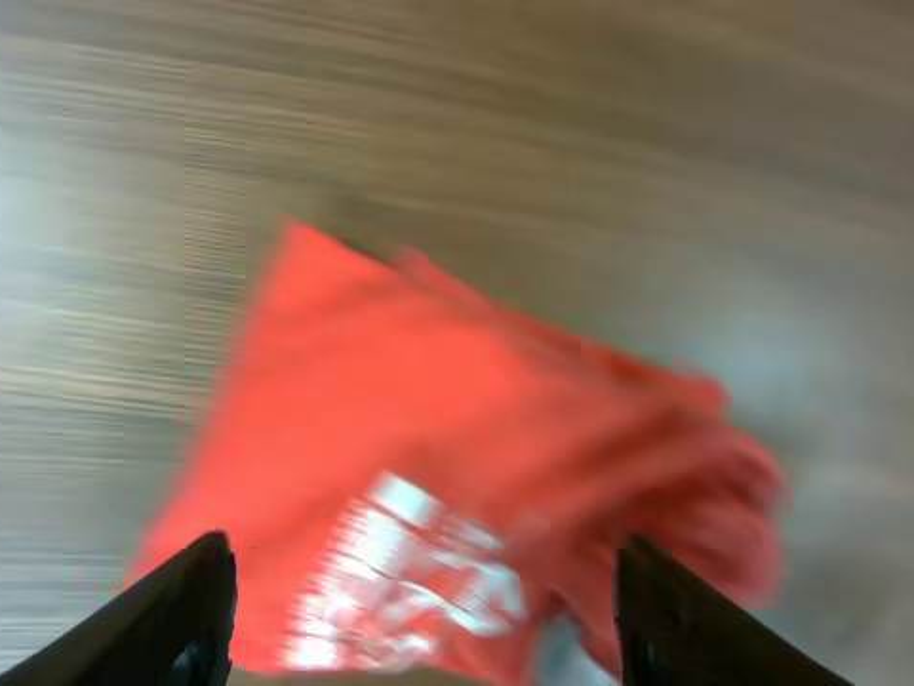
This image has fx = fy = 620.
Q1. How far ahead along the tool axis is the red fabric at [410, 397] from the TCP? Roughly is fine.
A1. The red fabric is 161 mm ahead.

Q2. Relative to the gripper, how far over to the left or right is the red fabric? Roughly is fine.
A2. I'd say 8 mm to the left.

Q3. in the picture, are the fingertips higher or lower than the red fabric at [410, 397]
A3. In the picture, the fingertips appear lower than the red fabric at [410, 397].

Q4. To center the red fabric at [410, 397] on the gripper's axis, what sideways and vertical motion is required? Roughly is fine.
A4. Move 8 mm to the left and 67 mm down.

